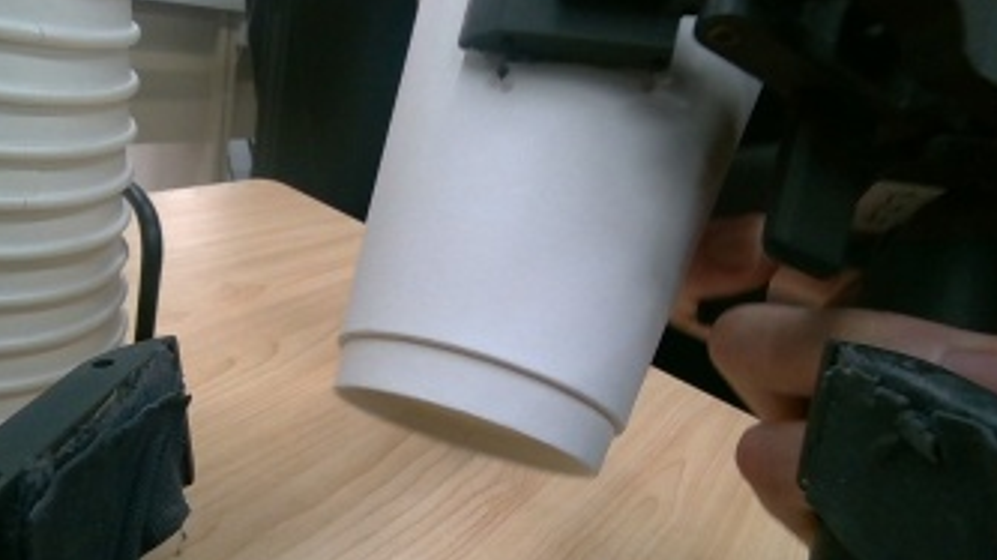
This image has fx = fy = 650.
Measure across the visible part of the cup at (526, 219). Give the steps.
Real size ≈ 6.1 cm
Edges: (379, 183), (684, 259)
Size in the image = √((684 - 379)² + (259 - 183)²) = 314 px
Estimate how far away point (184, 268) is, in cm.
46.0
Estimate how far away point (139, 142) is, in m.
1.729
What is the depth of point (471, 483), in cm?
32.7
